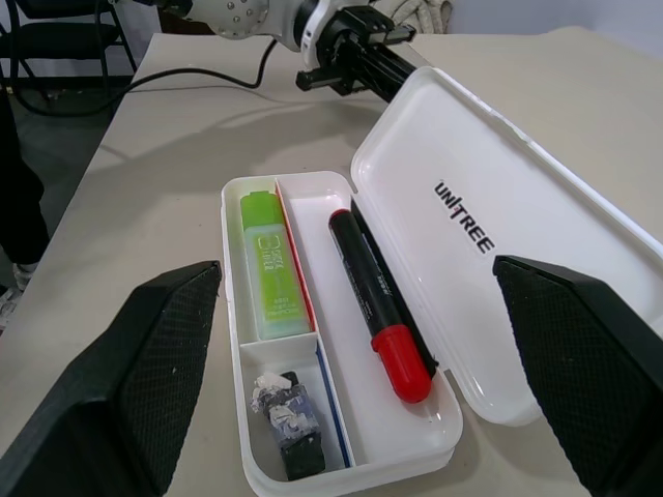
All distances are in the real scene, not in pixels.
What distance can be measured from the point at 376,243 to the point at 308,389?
93 millimetres

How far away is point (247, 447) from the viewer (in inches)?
6.00

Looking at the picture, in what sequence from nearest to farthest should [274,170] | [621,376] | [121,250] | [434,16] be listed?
[621,376] < [121,250] < [274,170] < [434,16]

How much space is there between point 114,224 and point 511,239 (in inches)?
9.54

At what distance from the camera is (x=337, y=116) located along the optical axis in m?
0.41

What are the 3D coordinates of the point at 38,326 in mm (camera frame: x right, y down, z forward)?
(-151, 41, 213)

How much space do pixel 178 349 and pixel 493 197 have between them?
0.16m

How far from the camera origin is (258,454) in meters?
0.16

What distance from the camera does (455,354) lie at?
0.18 meters

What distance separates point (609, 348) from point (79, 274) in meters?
0.26

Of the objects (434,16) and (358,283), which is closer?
(358,283)

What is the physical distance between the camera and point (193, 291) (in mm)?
83

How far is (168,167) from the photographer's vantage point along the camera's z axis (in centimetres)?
32.4

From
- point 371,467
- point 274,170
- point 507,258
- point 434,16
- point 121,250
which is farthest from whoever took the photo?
point 434,16

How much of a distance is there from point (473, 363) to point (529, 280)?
0.331 ft

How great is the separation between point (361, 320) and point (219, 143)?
0.732ft

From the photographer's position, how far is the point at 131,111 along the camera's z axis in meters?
0.40

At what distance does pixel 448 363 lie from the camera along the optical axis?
0.602ft

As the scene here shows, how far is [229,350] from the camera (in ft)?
0.66

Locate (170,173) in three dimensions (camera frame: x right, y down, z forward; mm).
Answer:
(-121, -58, 317)

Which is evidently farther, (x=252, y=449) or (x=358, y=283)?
(x=358, y=283)

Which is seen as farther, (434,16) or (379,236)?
(434,16)

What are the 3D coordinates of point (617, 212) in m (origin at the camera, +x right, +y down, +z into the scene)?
(0.100, -0.012, 0.138)
